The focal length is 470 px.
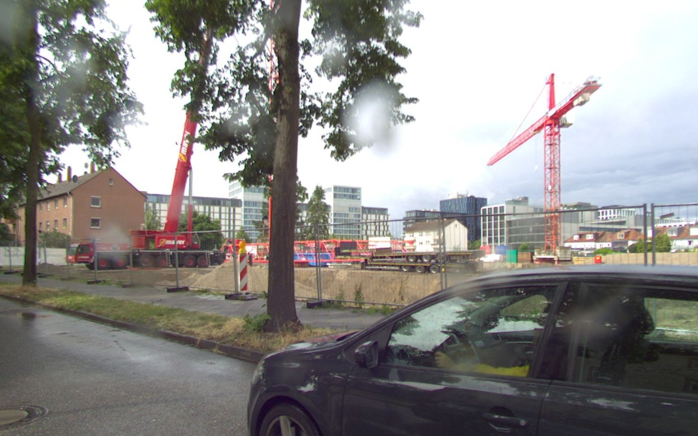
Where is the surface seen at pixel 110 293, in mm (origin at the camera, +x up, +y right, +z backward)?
(-2508, -8214, -15752)

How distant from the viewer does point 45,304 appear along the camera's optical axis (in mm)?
12734

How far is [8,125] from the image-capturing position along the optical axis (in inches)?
901

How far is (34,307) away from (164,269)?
3717 cm

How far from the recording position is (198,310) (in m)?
10.9

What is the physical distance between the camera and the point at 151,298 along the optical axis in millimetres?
13897

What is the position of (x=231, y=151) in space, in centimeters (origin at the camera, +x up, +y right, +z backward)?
(123, -227, -897)

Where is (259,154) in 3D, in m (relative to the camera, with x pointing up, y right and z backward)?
(1.22, -1.77, -9.16)

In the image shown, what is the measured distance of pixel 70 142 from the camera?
749 inches

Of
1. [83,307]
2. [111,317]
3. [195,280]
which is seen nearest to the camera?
[111,317]

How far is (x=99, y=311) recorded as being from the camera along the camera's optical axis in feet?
35.1

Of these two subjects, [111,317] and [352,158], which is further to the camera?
[111,317]

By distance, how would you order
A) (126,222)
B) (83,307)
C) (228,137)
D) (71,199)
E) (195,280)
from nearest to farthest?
1. (228,137)
2. (83,307)
3. (195,280)
4. (71,199)
5. (126,222)

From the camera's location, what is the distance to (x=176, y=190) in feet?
168

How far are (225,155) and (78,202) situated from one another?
60.1m

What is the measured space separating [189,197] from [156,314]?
43947 millimetres

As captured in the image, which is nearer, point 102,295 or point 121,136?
point 102,295

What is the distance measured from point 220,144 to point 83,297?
8.22 metres

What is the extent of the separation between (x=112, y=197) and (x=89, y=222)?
446 cm

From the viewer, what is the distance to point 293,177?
7.38 meters

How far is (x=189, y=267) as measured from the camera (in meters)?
50.5

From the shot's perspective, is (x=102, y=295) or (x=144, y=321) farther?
(x=102, y=295)

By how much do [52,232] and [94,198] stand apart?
8948 millimetres
